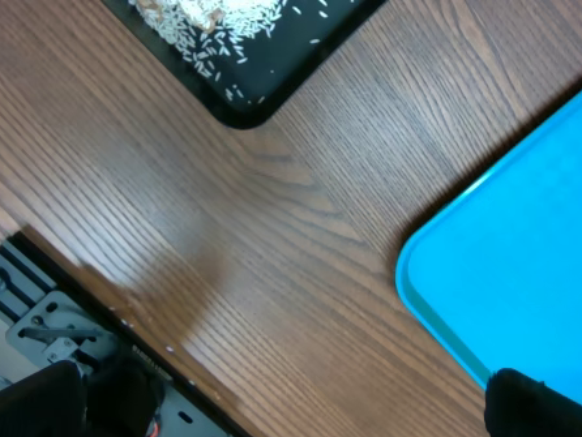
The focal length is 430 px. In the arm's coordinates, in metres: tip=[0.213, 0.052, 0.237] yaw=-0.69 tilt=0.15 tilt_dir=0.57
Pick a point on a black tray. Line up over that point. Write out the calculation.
Black tray: pixel (283, 56)
Where the gripper would land: (273, 179)
Gap right in the picture ~ 0.008 m
Gap up in the picture ~ 0.089 m
Picture right, in the arm's axes = (cos(yaw), sin(yaw)) = (cos(-0.69), sin(-0.69)) = (0.771, -0.637)
Picture up, in the arm's axes = (-sin(yaw), cos(yaw)) = (0.637, 0.771)
Move = gap right * picture right + gap up * picture up = 0.008 * (0.771, -0.637) + 0.089 * (0.637, 0.771) = (0.063, 0.064) m
New position = tip + move = (0.213, 0.052) + (0.063, 0.064) = (0.276, 0.116) m
Length of the move = sqrt(0.063**2 + 0.064**2) = 0.090 m
Lined up before the move (within 0.02 m)? 0.090 >= 0.02, so no
